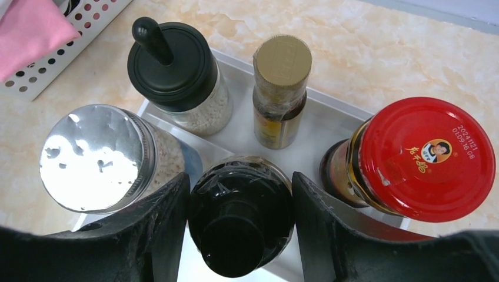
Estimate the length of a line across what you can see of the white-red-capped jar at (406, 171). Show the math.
Physical size ~ 6.3 cm
Endpoints: (398, 214), (422, 97)
Size in pixels = sqrt((422 - 398)**2 + (214 - 97)**2) = 119 px
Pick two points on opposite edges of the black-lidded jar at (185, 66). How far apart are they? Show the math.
Physical size ~ 5.8 cm
Endpoints: (154, 104), (206, 42)
Size in pixels = sqrt((206 - 154)**2 + (104 - 42)**2) = 81 px
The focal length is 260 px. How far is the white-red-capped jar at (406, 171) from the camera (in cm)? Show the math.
Distance = focal length * physical size / size in pixels = 260 * 6.3 / 119 = 13.8 cm
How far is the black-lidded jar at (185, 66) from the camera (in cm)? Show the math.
Distance = focal length * physical size / size in pixels = 260 * 5.8 / 81 = 18.6 cm
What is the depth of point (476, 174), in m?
0.13
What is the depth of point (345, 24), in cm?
29.8
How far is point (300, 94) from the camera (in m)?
0.15
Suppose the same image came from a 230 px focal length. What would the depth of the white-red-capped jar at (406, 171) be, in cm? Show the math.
Distance = focal length * physical size / size in pixels = 230 * 6.3 / 119 = 12.2 cm
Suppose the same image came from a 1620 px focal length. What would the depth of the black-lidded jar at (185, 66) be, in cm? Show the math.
Distance = focal length * physical size / size in pixels = 1620 * 5.8 / 81 = 116.0 cm
